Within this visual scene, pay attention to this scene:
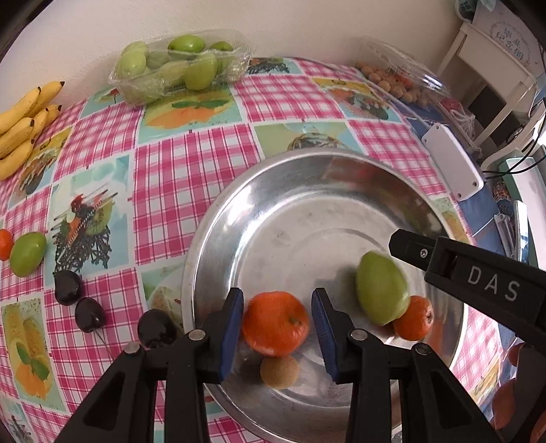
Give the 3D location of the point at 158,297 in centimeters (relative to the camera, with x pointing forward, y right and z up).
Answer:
(13.8, -8.4, -5.4)

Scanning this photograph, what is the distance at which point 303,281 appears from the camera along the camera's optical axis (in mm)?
159

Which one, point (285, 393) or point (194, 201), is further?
point (194, 201)

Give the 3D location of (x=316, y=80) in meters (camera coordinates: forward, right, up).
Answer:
(0.295, 0.069, 0.228)

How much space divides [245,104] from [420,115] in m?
0.338

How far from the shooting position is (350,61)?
34.6 centimetres

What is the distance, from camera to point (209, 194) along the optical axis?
17.9 cm

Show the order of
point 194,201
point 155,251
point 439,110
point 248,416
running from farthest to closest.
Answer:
point 439,110 → point 194,201 → point 155,251 → point 248,416

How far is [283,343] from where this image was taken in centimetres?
9.4

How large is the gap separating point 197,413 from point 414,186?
0.223 metres

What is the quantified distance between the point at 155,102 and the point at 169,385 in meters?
0.300

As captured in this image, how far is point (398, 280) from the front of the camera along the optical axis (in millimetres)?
131

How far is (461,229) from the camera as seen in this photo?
0.213 meters

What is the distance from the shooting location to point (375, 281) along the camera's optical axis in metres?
0.138

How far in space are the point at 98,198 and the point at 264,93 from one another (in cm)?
22.9

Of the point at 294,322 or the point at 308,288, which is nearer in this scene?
the point at 294,322

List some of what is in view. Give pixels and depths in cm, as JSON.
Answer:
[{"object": "small brown fruit", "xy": [279, 372], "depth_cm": 11.0}, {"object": "steel basin", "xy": [313, 171], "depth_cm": 17.8}, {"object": "tangerine", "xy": [275, 323], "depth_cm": 9.5}]

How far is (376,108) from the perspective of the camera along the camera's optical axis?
280mm
